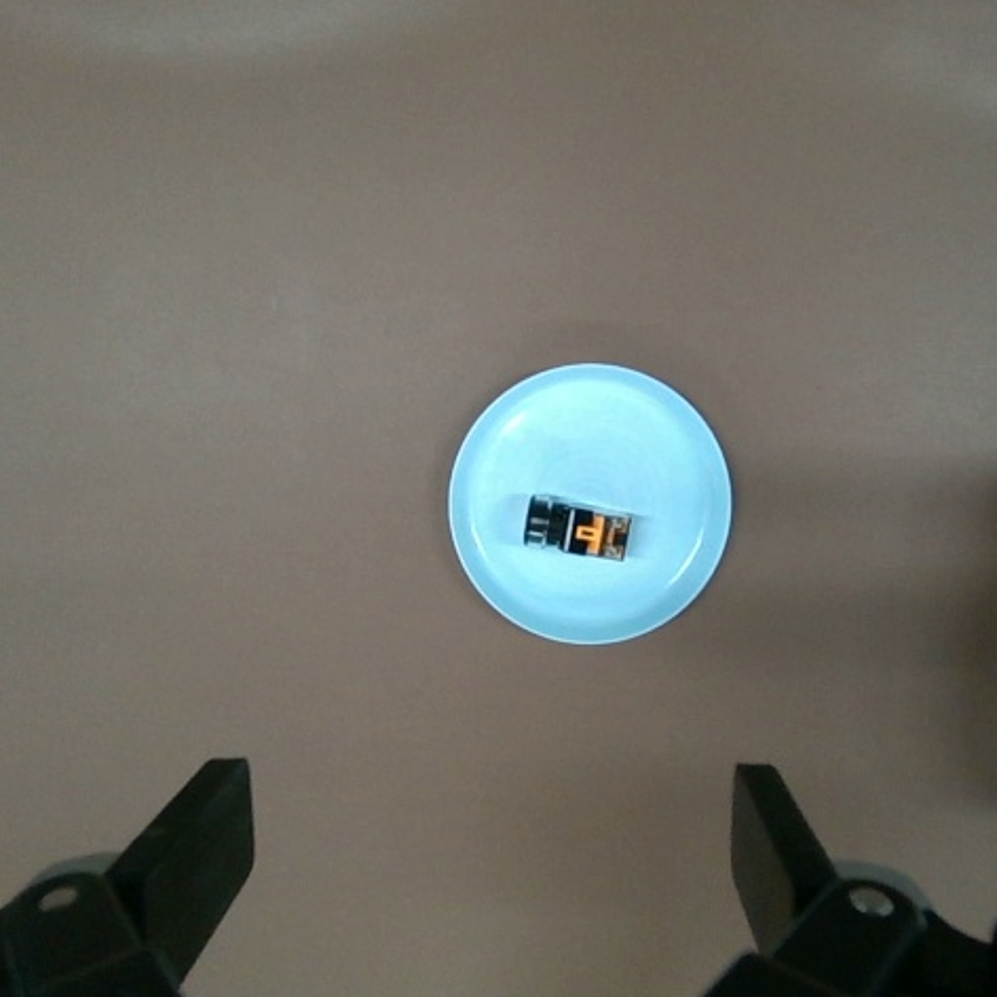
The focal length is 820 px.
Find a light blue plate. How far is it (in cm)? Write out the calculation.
Position in the image: (600, 436)
Opposite edges: (450, 503), (729, 503)
Span in the image = 729 - 450 = 279 px
Actual span ≈ 18.5 cm
Depth = focal length * actual span / span in the image = 820 * 18.5 / 279 = 54.4 cm
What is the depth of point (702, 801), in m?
0.575
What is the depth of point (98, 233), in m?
0.548
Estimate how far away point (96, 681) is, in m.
0.576
